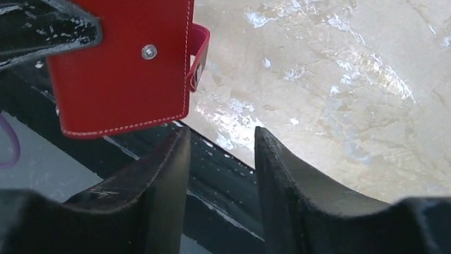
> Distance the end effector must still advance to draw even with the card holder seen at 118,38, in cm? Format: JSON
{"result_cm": 4.8}
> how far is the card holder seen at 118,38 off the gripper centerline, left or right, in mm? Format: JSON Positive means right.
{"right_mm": -52}
